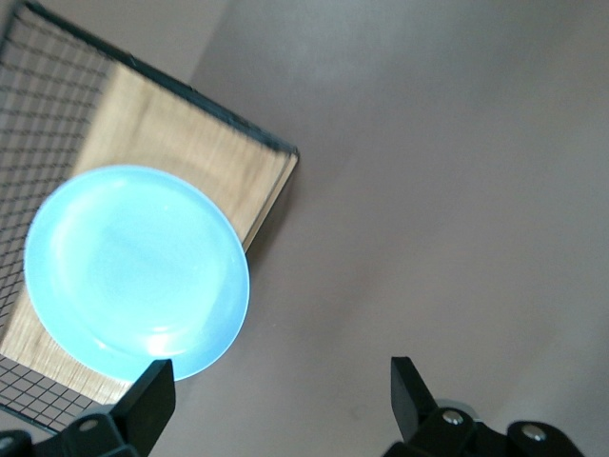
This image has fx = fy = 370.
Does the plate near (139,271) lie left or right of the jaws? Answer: Left
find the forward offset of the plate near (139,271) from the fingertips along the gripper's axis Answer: 0.152 meters
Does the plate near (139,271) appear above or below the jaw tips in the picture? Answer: Above
